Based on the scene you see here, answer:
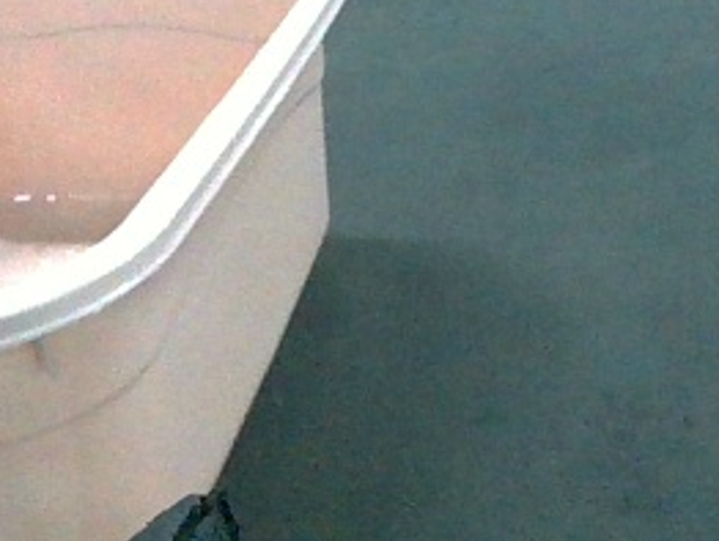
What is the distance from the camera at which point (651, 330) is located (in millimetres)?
494

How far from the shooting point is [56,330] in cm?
27.8

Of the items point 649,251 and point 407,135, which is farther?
point 407,135

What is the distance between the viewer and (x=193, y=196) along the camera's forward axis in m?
0.321

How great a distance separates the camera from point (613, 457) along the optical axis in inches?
16.56

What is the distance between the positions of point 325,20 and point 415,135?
254 millimetres

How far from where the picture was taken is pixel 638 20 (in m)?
0.875

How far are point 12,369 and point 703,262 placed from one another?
36.3 cm

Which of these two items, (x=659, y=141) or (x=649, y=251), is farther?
(x=659, y=141)

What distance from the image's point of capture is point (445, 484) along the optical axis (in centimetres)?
42.0

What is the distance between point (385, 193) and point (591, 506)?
0.922 ft

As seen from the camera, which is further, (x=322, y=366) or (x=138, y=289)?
(x=322, y=366)

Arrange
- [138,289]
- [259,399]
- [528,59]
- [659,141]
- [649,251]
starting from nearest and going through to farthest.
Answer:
[138,289], [259,399], [649,251], [659,141], [528,59]

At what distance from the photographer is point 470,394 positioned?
466mm

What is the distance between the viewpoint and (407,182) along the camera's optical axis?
0.651 meters

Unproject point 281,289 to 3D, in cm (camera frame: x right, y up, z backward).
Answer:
(-3.2, -0.8, -48.5)

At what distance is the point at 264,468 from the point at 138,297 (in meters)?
0.144

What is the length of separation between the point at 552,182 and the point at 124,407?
36.8 centimetres

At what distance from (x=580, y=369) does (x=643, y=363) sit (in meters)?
0.028

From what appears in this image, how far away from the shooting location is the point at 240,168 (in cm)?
39.4

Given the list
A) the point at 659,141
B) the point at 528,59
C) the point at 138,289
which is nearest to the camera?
the point at 138,289

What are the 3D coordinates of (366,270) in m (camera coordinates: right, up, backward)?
(0.004, 0.000, -0.562)

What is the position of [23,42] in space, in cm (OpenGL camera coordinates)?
(-16.1, 11.1, -57.5)
